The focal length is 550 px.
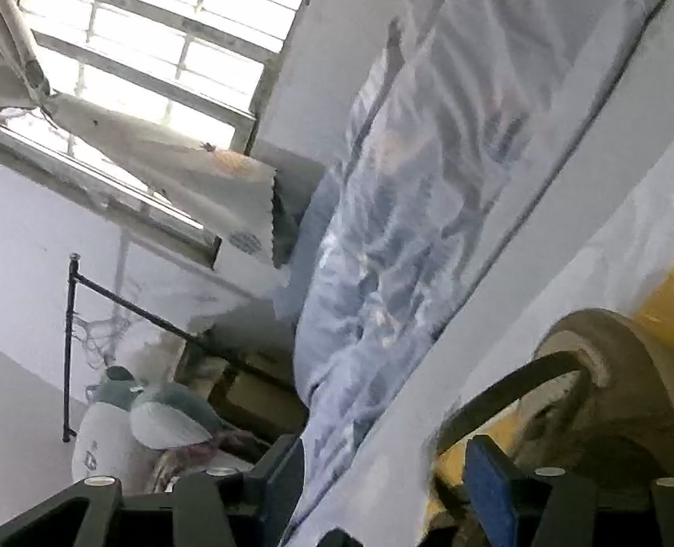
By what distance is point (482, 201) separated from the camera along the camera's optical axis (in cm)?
75.1

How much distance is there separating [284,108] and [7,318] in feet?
5.802

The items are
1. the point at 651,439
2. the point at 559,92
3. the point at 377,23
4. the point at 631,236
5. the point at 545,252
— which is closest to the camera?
the point at 651,439

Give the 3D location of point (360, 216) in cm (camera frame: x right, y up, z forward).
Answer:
(4.5, 10.9, 105.6)

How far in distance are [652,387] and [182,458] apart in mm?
1462

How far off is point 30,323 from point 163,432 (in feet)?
4.163

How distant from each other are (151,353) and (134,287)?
0.254 metres

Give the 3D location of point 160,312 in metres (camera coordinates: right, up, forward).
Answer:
(-0.659, -0.137, 2.005)

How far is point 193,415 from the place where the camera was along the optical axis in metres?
1.418

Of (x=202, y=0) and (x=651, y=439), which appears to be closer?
(x=651, y=439)

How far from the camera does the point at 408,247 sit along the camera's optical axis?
2.987ft

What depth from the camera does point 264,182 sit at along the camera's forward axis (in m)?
1.535

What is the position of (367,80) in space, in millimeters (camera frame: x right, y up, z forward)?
(73, 498, 1378)

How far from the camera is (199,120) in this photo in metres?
1.641

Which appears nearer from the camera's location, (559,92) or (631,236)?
(631,236)

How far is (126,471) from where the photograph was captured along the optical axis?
1493mm

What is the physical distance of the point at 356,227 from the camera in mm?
1080

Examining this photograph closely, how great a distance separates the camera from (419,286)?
2.753 ft

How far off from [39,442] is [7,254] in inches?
34.18

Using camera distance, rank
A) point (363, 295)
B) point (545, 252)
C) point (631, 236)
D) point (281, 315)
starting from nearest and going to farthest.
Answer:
point (631, 236), point (545, 252), point (363, 295), point (281, 315)

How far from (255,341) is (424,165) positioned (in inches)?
46.80

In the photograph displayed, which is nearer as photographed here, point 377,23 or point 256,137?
point 377,23

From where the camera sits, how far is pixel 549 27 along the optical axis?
657 mm
